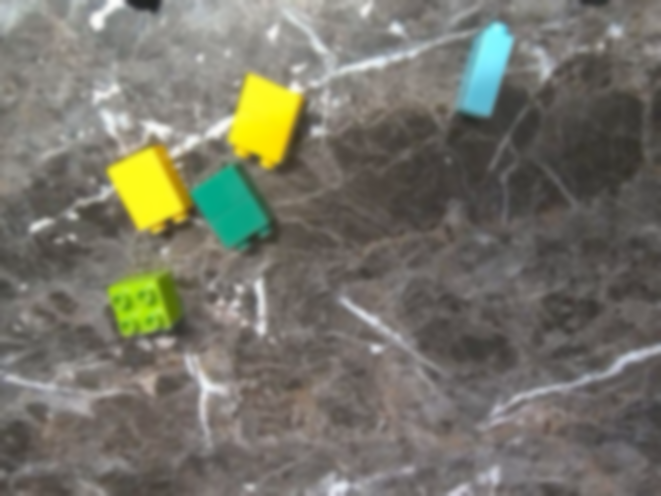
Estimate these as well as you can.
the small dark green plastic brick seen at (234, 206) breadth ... 3.6 cm
